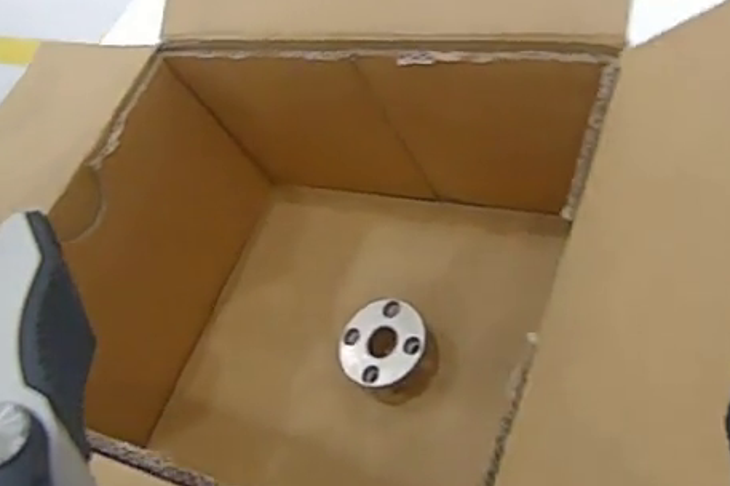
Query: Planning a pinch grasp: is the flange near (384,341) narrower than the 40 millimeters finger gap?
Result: No.
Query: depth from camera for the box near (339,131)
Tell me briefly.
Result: Close to 502 millimeters.
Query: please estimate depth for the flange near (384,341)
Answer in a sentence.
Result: It's roughly 471 millimeters from the lens.
